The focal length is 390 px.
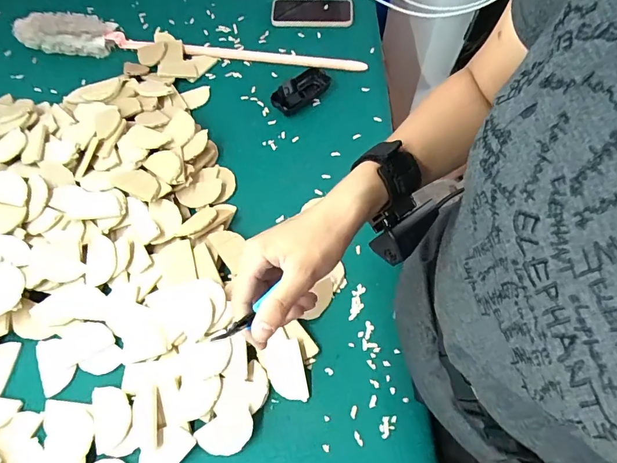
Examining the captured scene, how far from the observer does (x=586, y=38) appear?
0.560ft

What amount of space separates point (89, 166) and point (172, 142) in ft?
0.410

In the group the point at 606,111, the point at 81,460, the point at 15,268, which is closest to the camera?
the point at 606,111

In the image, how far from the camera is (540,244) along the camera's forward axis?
7.58 inches

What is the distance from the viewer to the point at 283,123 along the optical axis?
64.9 cm

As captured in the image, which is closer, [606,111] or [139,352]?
[606,111]

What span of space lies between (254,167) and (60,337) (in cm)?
35.9

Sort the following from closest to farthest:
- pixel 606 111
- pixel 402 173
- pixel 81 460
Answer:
pixel 606 111
pixel 402 173
pixel 81 460

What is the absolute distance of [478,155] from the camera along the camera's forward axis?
228 millimetres

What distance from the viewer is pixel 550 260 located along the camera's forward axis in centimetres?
18.8

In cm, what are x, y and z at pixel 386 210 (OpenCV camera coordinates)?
(6.6, -1.8, 32.9)

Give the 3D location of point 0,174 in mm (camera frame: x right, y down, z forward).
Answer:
(-421, -78, 519)

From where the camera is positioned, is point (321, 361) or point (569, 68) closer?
point (569, 68)

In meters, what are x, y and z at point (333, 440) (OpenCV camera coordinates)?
(0.029, 0.241, 0.448)

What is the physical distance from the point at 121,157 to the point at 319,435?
18.41 inches

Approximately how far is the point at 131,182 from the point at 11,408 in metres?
0.312

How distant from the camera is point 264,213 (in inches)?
23.00

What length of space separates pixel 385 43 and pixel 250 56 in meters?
0.462

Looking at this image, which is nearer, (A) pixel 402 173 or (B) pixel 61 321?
(A) pixel 402 173

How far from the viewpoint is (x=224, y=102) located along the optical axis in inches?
26.62

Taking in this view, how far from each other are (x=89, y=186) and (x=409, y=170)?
1.503 feet

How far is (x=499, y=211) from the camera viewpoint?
0.701 feet

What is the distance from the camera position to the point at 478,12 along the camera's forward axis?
828mm
